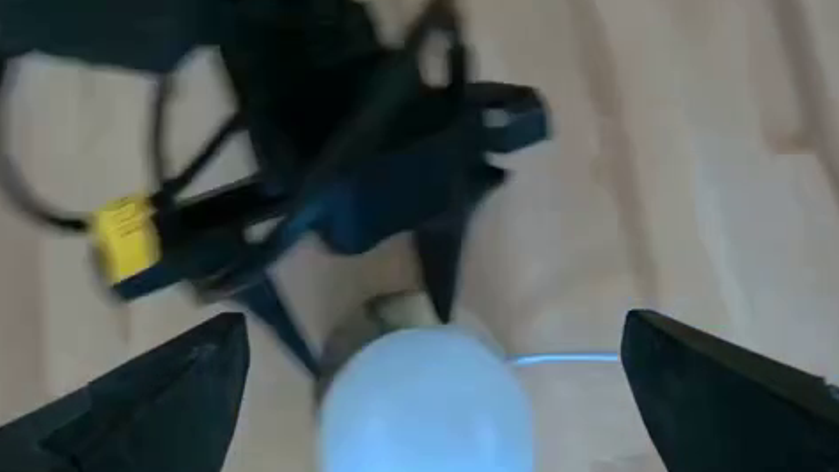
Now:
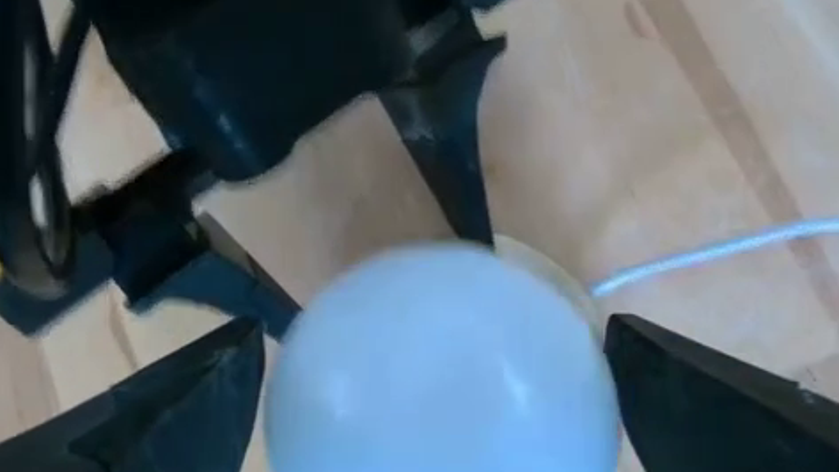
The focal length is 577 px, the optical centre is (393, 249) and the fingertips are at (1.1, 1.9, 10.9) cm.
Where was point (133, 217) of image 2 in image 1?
[212, 235]
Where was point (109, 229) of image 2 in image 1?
[190, 232]
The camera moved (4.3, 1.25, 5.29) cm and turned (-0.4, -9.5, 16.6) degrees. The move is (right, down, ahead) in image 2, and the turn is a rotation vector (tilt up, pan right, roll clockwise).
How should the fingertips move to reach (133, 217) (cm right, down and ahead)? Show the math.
Match in image 1: (212, 235)
Lens distortion: small
Without the rotation = (212, 235) rotated by (0.4, 9.5, -16.6) degrees = (314, 269)
Disparity in x = 314 - 133 = 181 px
Pixels from centre = 314 - 393 = -79 px
Depth = (focal length * move right - pixels from centre * move ahead) / disparity = (577 * 4.3 - (-79) * 5.29) / 181 = (2481.1 - (-417.91)) / 181 = 2899.01 / 181 = 16.0 cm
Right of the camera = (x - centre x) * depth / focal length = (133 - 393) * 16.0 / 577 = -7.2 cm
Down from the camera = (y - centre y) * depth / focal length = (217 - 249) * 16.0 / 577 = -0.9 cm
Offset = (right, down, depth) - fingertips = (-7.2, -0.9, 16.0) - (1.1, 1.9, 10.9) = (-8.3, -2.8, 5.1) cm
Would closing now pinch that exact spot? no
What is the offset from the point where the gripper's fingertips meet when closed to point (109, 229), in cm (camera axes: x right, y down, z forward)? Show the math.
Match in image 1: (190, 232)
Lens distortion: small
Without the rotation = (190, 232) rotated by (0.4, 9.5, -16.6) degrees = (294, 272)
Disparity in x = 294 - 109 = 185 px
Pixels from centre = 294 - 393 = -99 px
Depth = (focal length * move right - pixels from centre * move ahead) / disparity = (577 * 4.3 - (-99) * 5.29) / 185 = (2481.1 - (-523.71)) / 185 = 3004.81 / 185 = 16.2 cm
Right of the camera = (x - centre x) * depth / focal length = (109 - 393) * 16.2 / 577 = -8.0 cm
Down from the camera = (y - centre y) * depth / focal length = (229 - 249) * 16.2 / 577 = -0.6 cm
Offset = (right, down, depth) - fingertips = (-8.0, -0.6, 16.2) - (1.1, 1.9, 10.9) = (-9.1, -2.5, 5.3) cm
Would closing now pinch that exact spot? no
